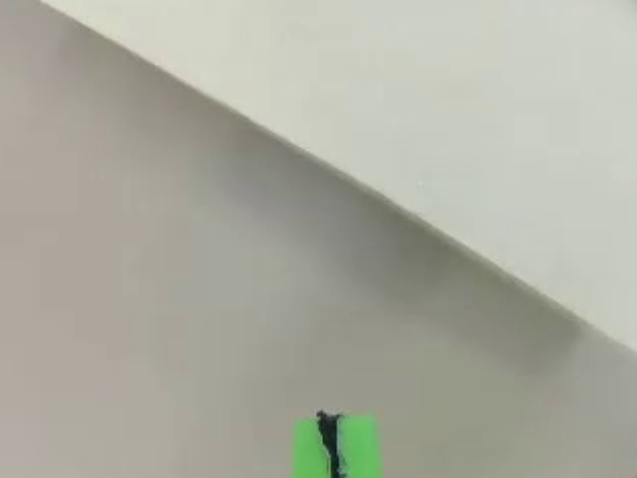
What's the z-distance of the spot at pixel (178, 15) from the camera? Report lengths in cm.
29.5
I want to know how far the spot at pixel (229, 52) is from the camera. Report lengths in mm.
293
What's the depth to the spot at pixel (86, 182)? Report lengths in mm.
432
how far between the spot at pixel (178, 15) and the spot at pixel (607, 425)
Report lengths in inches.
13.0
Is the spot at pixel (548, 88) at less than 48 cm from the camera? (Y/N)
Y
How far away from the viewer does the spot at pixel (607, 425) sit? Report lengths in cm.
41.1
